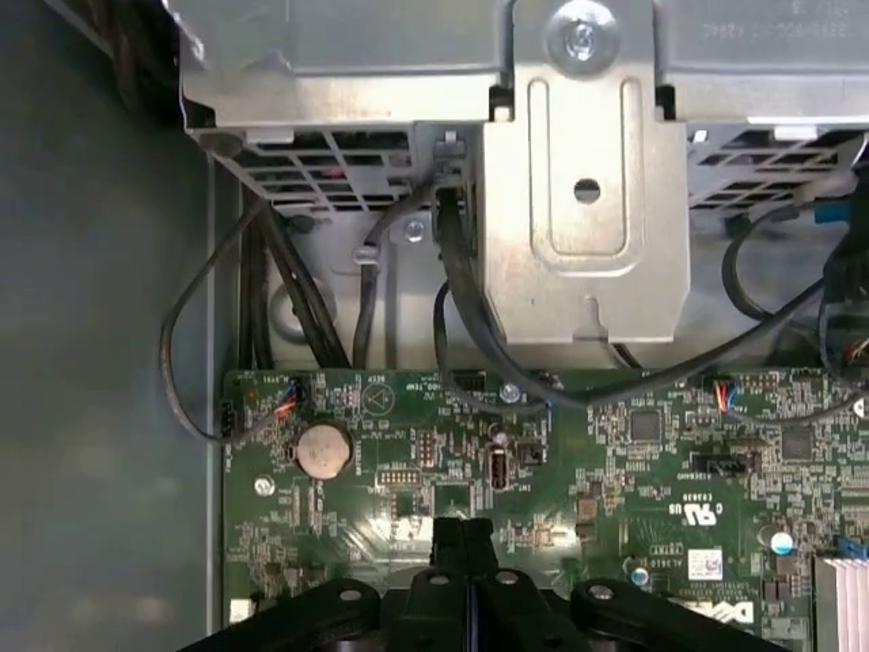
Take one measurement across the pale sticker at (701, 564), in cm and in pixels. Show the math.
Real size ≈ 1.4 cm
Opposite edges: (687, 564), (723, 564)
Apparent size = 723 − 687 = 36 px
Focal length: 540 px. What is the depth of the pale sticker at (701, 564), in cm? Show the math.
Distance = focal length × real size / apparent size = 540 × 1.4 / 36 = 21.0 cm
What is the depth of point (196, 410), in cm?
19.0
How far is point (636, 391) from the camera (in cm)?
19.7
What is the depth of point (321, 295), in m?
0.225
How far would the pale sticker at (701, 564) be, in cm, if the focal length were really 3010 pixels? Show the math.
Distance = focal length × real size / apparent size = 3010 × 1.4 / 36 = 117.1 cm
